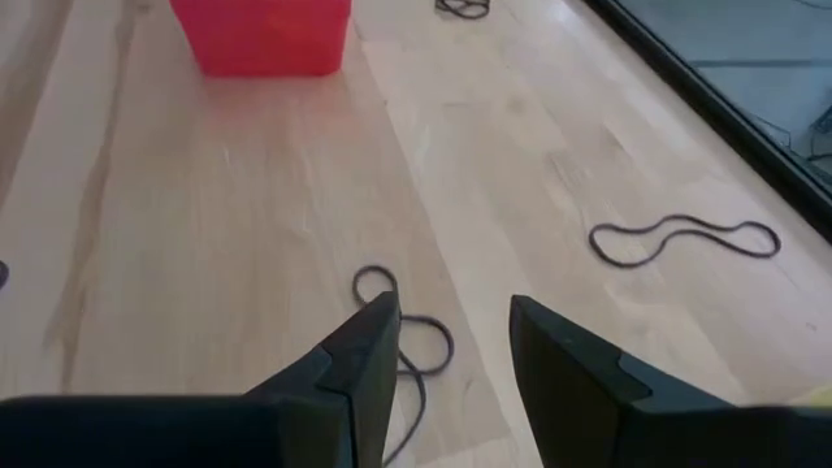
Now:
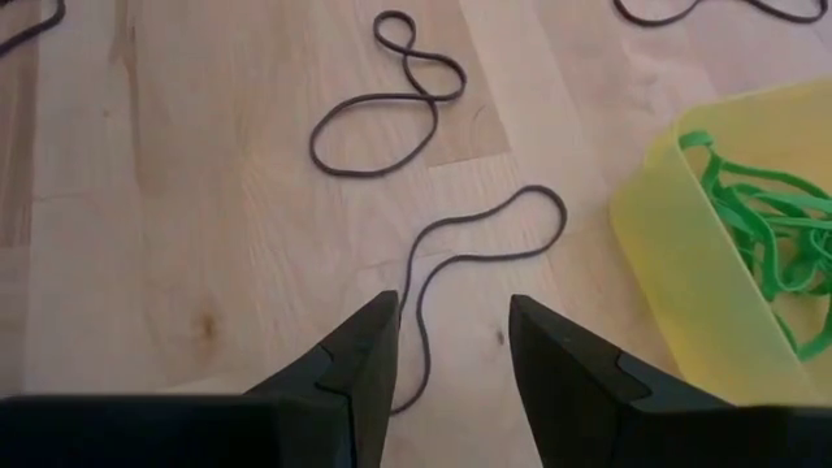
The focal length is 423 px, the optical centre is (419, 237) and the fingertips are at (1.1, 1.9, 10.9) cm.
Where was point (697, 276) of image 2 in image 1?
out of view
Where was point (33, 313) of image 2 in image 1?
out of view
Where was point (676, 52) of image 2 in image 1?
[660, 298]
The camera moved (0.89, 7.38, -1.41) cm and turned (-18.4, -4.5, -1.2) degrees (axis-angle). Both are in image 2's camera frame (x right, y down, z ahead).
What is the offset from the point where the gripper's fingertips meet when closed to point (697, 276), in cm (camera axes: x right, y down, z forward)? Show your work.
Same point in image 1: out of view, so can't triangulate
Depth by eye ~ 16.7 cm
Right of the camera = (x - centre x) * depth / focal length = (697 - 419) * 16.7 / 423 = 11.0 cm
Down from the camera = (y - centre y) * depth / focal length = (276 - 237) * 16.7 / 423 = 1.5 cm
From the fingertips = (right, down, depth) - fingertips = (11.0, 1.5, 16.7) - (1.1, 1.9, 10.9) = (9.9, -0.4, 5.8) cm
Between the fingers? no
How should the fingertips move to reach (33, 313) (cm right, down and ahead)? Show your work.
Same point in image 1: out of view, so can't triangulate
Depth by eye ~ 18.0 cm
Right of the camera ~ -16.7 cm
Down from the camera ~ 3.3 cm
From the fingertips = (right, down, depth) - fingertips = (-16.7, 3.3, 18.0) - (1.1, 1.9, 10.9) = (-17.8, 1.4, 7.1) cm
Between the fingers? no
